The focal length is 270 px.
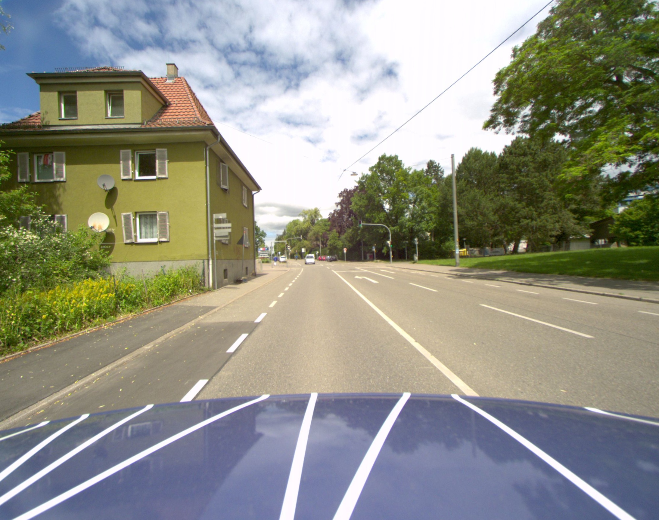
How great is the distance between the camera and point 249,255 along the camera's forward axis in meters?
18.9

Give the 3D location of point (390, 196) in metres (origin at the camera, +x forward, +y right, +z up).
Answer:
(47.60, 10.43, 10.98)

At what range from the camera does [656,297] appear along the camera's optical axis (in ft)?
29.3

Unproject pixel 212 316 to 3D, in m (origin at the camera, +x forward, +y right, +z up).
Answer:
(7.71, -3.38, -1.61)

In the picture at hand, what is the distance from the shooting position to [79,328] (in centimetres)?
558

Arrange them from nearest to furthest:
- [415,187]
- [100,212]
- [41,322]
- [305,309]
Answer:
1. [41,322]
2. [305,309]
3. [100,212]
4. [415,187]

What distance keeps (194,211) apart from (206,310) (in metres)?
5.13

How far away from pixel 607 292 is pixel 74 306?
15.7 metres

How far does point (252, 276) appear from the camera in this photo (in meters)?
19.6

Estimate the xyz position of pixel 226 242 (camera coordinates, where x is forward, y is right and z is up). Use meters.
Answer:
(14.07, -5.42, 0.92)

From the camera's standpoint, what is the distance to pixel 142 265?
11.4 meters

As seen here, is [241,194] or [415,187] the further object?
[415,187]

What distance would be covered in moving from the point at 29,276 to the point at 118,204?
17.5ft

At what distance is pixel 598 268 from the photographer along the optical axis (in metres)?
15.2

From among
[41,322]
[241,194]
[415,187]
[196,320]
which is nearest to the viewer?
[41,322]

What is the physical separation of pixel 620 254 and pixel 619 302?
1662cm

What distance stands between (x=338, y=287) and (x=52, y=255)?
34.7ft

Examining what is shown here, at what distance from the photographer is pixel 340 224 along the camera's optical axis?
243ft

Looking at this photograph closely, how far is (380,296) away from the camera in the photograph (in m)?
10.5

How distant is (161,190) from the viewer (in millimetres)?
11353

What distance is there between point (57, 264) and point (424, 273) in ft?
67.2

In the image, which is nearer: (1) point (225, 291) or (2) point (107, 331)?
(2) point (107, 331)

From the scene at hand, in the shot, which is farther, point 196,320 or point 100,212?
point 100,212
